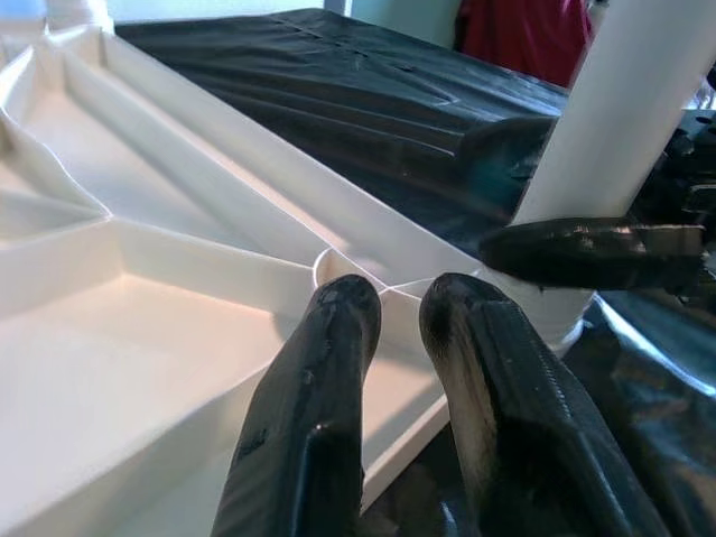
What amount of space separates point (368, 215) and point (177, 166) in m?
0.121

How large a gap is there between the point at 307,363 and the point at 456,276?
0.041 m

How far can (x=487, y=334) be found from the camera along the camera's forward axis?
7.0cm

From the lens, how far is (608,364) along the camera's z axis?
0.225m

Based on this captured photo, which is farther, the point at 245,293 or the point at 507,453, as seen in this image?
the point at 245,293

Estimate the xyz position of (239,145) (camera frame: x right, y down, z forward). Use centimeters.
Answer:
(-6.6, -6.8, 25.2)

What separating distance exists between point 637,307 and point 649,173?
0.140m

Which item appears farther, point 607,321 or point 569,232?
point 607,321

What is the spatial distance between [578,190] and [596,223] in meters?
0.013

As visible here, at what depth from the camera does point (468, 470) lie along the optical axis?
0.224 ft

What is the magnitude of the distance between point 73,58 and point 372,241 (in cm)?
25.0

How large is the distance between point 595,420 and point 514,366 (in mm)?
13

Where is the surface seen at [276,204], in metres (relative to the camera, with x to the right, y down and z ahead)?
(-0.040, -0.032, 0.227)

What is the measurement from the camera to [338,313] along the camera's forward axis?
0.265 feet

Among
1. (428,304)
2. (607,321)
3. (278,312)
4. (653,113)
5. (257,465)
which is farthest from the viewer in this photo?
(607,321)

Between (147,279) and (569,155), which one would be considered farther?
(147,279)

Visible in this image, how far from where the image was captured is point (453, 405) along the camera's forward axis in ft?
0.257

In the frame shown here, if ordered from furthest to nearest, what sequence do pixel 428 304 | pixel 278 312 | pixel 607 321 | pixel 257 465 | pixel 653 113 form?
1. pixel 607 321
2. pixel 278 312
3. pixel 653 113
4. pixel 428 304
5. pixel 257 465

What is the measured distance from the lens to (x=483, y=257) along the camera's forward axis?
0.547ft

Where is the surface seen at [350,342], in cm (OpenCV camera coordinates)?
(-0.1, 1.2, 7.4)

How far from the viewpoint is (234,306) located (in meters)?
0.181

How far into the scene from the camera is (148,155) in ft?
0.917

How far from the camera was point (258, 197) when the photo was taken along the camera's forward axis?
0.232m
